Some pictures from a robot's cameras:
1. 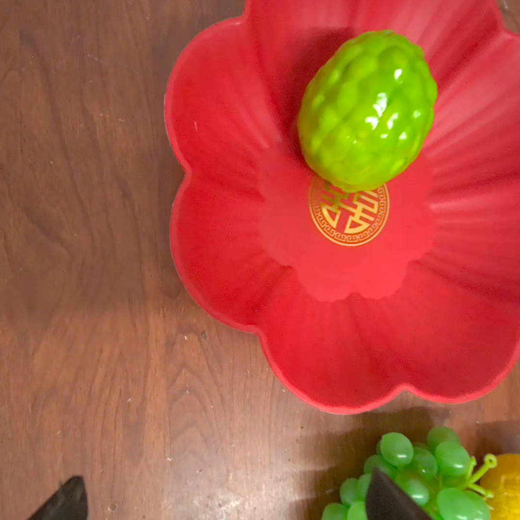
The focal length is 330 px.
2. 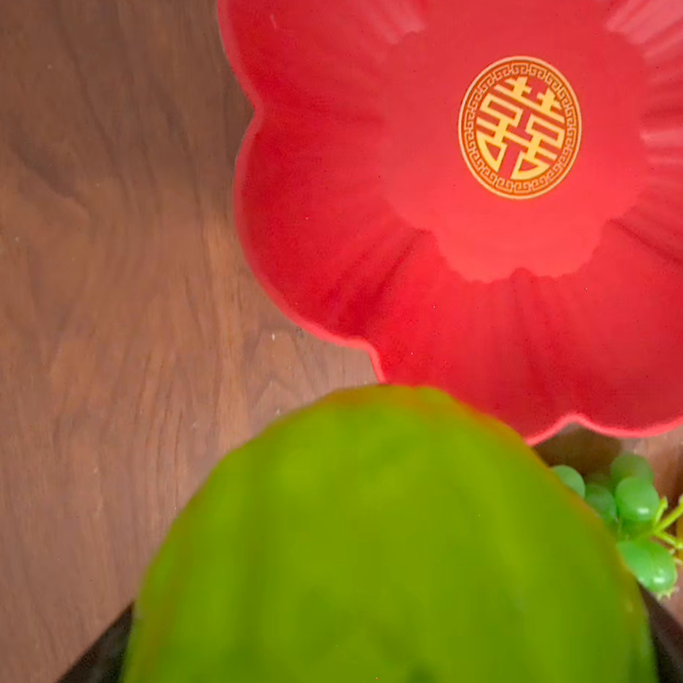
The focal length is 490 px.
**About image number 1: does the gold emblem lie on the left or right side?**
right

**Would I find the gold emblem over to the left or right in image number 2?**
right

